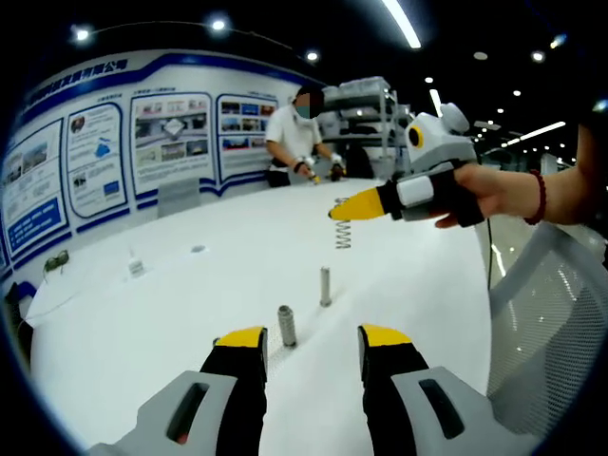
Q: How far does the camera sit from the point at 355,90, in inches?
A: Roughly 81.0 inches.
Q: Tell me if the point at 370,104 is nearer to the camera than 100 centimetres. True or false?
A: False
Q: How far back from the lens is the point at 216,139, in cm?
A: It's about 195.7 centimetres away.
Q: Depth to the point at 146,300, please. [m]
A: Estimated at 0.255 metres.
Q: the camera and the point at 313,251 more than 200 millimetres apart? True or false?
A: True
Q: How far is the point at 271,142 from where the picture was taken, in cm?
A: About 142.3 centimetres from the camera.
